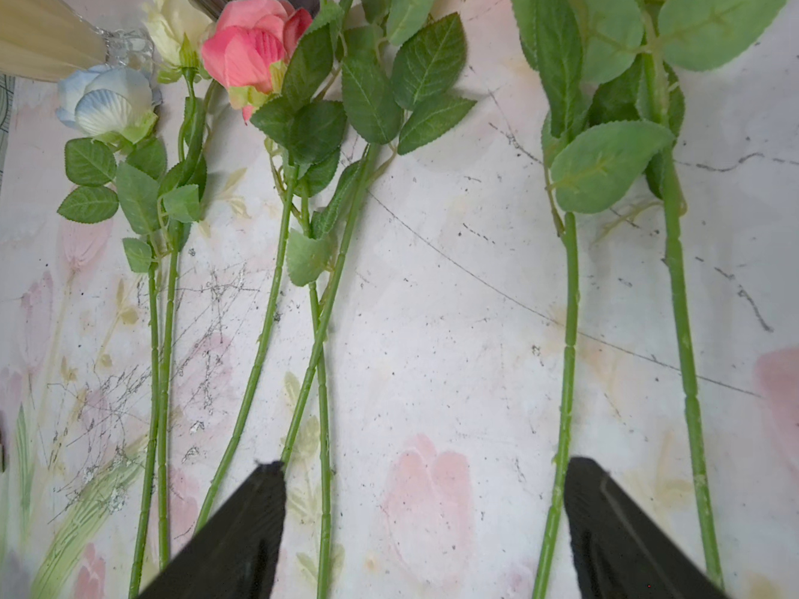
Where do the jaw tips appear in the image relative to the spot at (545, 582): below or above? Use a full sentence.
The jaw tips appear above the spot at (545, 582) in the image.
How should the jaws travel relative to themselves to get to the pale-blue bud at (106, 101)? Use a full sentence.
Getting the fingertips onto the pale-blue bud at (106, 101) requires moving 10.8 in left, 1.7 in up and 11.8 in forward.
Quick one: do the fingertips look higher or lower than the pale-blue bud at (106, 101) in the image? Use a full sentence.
The fingertips are lower in the image.
